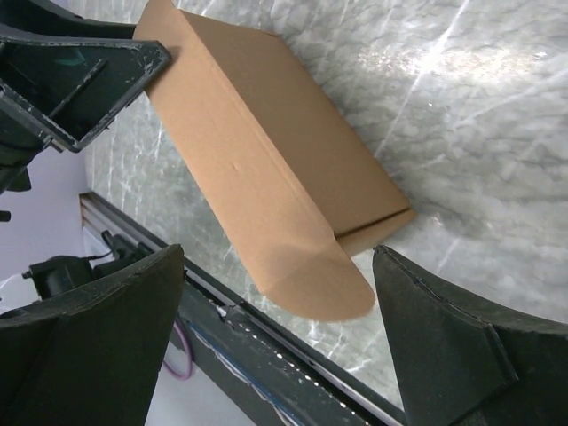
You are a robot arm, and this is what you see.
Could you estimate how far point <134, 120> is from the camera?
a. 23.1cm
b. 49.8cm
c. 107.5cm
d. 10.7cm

b

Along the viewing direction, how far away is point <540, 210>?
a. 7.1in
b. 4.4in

a

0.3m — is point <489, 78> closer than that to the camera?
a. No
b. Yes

b

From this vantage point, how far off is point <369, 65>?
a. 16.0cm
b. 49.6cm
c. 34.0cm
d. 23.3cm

d

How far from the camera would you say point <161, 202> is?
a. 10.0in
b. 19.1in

b

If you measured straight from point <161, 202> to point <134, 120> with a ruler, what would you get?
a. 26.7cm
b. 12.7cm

b

